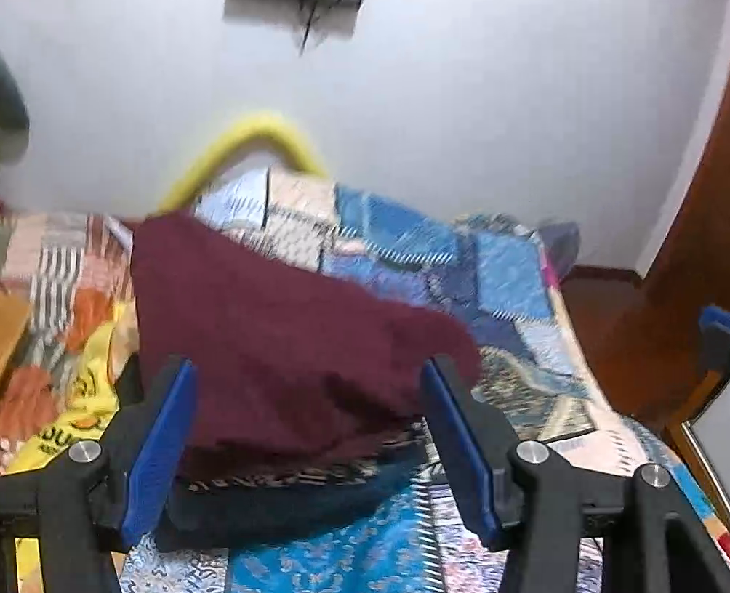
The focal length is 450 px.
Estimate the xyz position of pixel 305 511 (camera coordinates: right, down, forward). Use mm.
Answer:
(-46, 189, 357)

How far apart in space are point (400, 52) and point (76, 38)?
1060 mm

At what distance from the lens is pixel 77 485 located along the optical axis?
2.63 inches

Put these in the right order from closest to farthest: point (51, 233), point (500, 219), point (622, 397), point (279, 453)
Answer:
1. point (279, 453)
2. point (51, 233)
3. point (500, 219)
4. point (622, 397)

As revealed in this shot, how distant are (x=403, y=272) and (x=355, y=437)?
0.472 m

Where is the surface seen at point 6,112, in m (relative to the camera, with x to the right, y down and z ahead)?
(-1.135, -0.569, 0.993)

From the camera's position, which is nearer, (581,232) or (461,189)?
(461,189)

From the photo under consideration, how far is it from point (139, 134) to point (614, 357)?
2.002m

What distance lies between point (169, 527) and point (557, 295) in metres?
0.895

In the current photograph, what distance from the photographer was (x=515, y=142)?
62.61 inches

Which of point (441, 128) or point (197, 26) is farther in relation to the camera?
point (441, 128)

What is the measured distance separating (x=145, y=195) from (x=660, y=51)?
222.8 cm

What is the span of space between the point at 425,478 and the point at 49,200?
1590mm

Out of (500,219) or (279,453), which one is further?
(500,219)

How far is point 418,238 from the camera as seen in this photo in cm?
85.1

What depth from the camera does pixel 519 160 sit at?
1.646 m

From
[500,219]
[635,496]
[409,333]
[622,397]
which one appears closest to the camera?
[635,496]

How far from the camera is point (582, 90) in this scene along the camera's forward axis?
1.495 metres

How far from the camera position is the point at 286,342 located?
0.313 meters

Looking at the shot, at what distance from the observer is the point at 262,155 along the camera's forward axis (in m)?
1.411

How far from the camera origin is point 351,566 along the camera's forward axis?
41.3 cm

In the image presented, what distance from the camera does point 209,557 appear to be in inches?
14.93

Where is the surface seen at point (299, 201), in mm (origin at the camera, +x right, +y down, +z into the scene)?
(-114, -166, 767)
